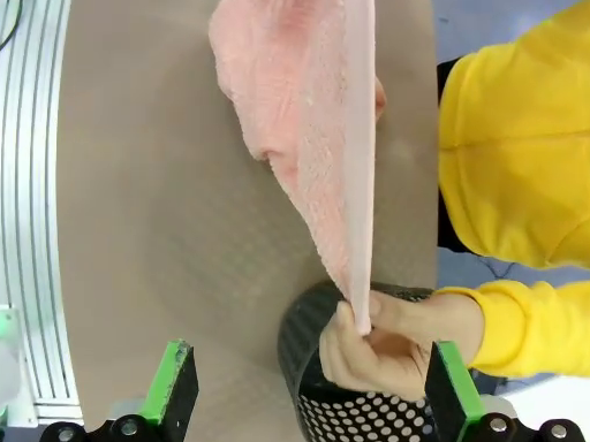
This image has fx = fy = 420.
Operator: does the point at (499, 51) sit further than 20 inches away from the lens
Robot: yes
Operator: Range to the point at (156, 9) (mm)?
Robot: 536 millimeters
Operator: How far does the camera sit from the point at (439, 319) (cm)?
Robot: 28.4 centimeters
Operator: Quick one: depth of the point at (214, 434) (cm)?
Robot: 59.6 centimeters
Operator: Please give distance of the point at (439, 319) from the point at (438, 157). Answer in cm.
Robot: 45.1 centimeters
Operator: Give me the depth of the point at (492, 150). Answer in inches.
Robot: 22.6 inches
